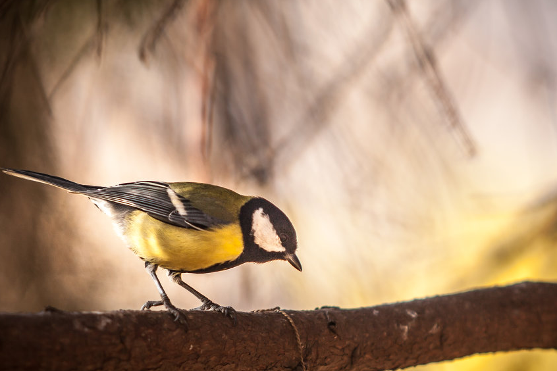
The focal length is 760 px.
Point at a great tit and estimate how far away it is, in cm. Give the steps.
Location: (187, 227)
Edges: (0, 168), (297, 258)
Size in the image = √((297 − 0)² + (258 − 168)²) = 310 px
Actual size ≈ 13.2 cm
Distance = focal length × actual size / size in the image = 760 × 13.2 / 310 = 32.4 cm
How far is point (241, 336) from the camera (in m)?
0.263
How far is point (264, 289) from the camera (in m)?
0.354
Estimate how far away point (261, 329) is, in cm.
26.9
